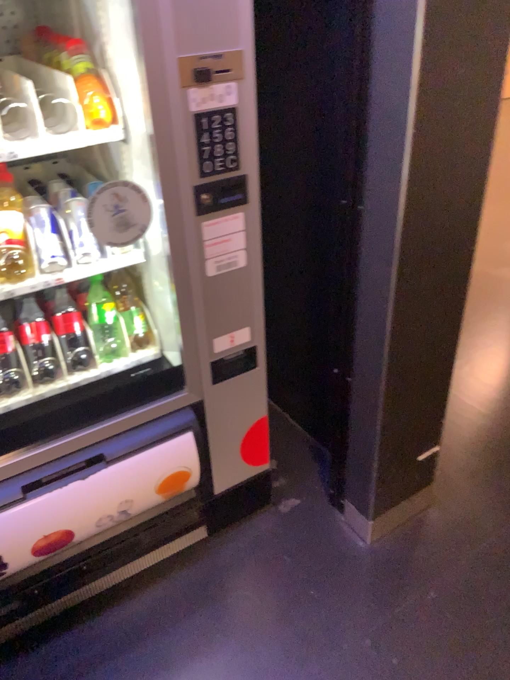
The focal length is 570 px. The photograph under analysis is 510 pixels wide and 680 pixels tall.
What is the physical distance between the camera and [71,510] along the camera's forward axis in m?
1.21

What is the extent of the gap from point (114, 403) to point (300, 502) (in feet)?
2.42

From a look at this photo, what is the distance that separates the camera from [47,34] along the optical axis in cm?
142

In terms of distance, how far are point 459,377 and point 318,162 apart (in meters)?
1.17

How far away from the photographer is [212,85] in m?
1.03

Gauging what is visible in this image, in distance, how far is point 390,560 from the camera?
1541 millimetres

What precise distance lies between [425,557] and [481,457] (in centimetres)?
44

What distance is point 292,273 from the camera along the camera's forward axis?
5.76ft

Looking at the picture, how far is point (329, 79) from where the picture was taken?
131 cm

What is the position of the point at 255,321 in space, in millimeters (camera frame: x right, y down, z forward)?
(3, -27, 1351)

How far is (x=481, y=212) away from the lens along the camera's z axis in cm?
192

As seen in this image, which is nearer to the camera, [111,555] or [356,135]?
[356,135]

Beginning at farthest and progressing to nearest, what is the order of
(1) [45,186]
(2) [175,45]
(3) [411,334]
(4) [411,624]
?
(1) [45,186] > (4) [411,624] > (3) [411,334] > (2) [175,45]

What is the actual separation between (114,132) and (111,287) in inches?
17.7

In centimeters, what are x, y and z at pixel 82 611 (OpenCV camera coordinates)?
(-44, 72, 146)

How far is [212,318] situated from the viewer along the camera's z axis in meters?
1.28

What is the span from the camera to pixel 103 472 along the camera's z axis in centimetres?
122

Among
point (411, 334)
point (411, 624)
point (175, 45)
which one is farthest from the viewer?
point (411, 624)

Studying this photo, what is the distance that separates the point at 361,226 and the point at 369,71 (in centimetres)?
29

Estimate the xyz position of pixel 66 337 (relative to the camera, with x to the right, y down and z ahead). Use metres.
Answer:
(-0.45, 0.01, 1.37)

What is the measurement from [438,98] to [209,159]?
0.44m

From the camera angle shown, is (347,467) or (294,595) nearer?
(294,595)

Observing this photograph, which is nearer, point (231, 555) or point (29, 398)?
point (29, 398)
